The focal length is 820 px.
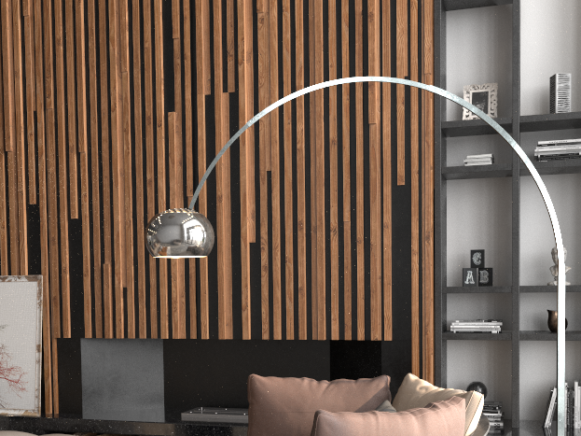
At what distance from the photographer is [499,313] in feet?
17.6

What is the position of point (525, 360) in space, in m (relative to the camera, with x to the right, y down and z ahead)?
(1.53, 0.93, 5.28)

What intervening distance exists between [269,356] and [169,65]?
210 centimetres

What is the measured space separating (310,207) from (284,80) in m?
0.82

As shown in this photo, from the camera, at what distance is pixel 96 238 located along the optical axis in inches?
223

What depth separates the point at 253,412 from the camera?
4.15 metres

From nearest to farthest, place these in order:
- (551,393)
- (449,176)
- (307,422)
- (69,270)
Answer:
(307,422) → (551,393) → (449,176) → (69,270)

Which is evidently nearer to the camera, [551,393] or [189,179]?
[551,393]

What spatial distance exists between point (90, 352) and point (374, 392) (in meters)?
2.46

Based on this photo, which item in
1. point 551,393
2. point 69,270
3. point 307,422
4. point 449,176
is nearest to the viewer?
point 307,422

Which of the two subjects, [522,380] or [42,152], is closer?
[522,380]

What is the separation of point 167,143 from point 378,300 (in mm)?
1777

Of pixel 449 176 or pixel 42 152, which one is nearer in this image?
pixel 449 176

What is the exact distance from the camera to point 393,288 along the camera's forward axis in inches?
200

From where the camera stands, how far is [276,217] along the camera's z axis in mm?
5296

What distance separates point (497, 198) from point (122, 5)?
281 centimetres

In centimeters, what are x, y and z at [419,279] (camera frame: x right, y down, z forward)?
(79, 38, 504)

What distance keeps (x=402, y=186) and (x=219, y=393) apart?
202 centimetres

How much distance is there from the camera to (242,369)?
578 cm

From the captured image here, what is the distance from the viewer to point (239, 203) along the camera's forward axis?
17.7ft

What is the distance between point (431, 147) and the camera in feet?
17.0

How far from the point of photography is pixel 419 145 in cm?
511

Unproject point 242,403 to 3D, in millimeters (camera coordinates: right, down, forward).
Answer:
(-349, 1335, 5767)
